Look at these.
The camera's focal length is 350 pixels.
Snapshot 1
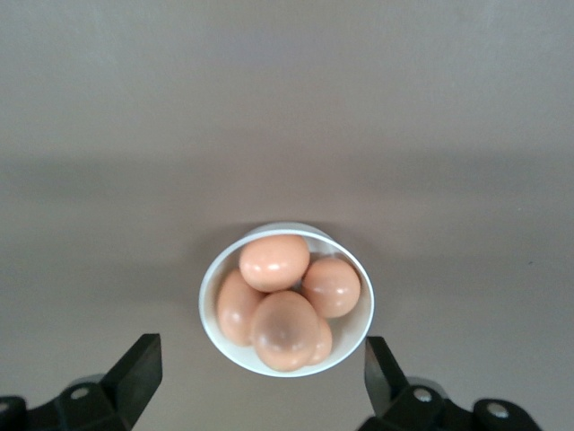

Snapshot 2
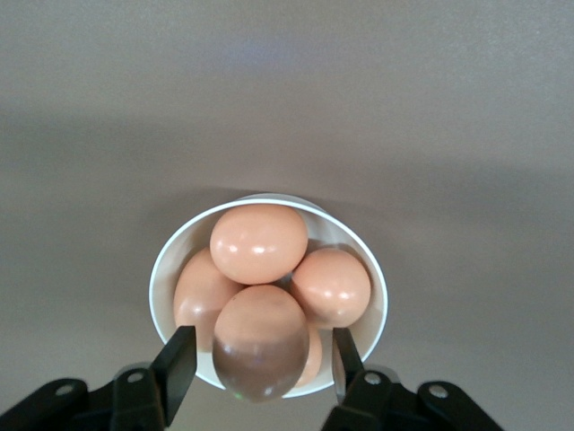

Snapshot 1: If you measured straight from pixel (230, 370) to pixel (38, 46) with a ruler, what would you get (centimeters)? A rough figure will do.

29

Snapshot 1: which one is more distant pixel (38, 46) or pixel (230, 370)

pixel (230, 370)

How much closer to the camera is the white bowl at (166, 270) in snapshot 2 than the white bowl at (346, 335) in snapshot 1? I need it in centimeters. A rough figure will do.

7

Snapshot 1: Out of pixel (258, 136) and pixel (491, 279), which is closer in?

pixel (258, 136)

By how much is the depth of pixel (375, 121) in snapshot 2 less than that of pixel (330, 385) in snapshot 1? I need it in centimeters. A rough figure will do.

14

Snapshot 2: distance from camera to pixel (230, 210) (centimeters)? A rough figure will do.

17

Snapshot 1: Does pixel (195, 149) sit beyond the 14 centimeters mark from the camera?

yep

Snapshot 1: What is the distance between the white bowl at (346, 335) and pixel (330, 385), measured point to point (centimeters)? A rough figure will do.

10

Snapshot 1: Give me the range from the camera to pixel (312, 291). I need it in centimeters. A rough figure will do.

24

